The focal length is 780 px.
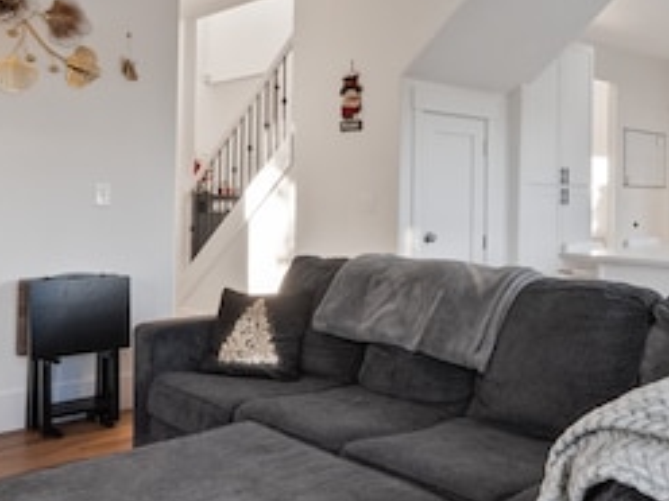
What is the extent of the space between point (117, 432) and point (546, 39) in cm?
362

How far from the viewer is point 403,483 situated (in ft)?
6.49

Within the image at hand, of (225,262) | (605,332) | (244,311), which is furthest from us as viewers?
(225,262)

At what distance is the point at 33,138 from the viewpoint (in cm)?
427

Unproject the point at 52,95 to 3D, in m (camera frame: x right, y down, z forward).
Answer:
(-1.42, -0.81, 4.31)

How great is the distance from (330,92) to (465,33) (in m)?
1.18

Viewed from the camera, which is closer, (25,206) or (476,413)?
(476,413)

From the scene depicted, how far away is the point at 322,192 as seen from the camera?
5.68 meters

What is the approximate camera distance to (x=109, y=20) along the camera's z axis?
14.7 ft

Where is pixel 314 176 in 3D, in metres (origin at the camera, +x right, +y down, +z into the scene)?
(-0.12, -0.54, 5.74)

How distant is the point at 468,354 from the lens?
8.32 ft

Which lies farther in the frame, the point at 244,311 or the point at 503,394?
the point at 244,311

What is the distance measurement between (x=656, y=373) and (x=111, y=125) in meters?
3.39

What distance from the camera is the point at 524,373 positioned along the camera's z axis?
2378mm

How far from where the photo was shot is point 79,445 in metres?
3.95

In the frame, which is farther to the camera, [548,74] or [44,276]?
[548,74]

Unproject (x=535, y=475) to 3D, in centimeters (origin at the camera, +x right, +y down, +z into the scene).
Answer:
(52, 57, 196)

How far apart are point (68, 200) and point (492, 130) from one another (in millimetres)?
2965

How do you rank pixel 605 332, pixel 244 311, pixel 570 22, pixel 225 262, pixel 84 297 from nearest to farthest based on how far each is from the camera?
pixel 605 332 → pixel 244 311 → pixel 84 297 → pixel 570 22 → pixel 225 262

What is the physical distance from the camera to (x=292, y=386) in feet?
9.70

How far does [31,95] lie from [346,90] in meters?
2.03

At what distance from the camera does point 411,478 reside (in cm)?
204

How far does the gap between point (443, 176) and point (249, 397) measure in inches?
118
